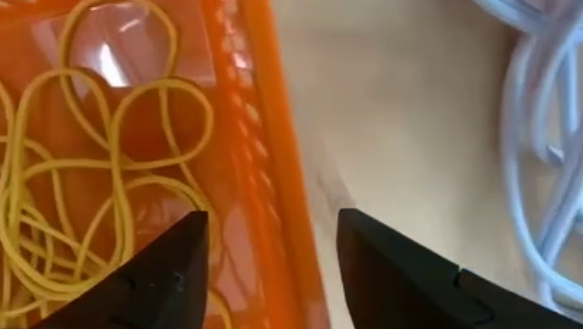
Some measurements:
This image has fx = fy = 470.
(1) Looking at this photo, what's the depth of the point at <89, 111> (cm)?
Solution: ~12.7 cm
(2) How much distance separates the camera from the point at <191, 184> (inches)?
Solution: ~5.2 in
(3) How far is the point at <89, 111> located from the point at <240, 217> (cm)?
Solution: ~5.3 cm
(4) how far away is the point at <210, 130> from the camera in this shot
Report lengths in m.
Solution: ~0.128 m
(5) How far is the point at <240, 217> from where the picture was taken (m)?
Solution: ~0.137 m
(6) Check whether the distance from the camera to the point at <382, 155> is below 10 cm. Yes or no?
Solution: No
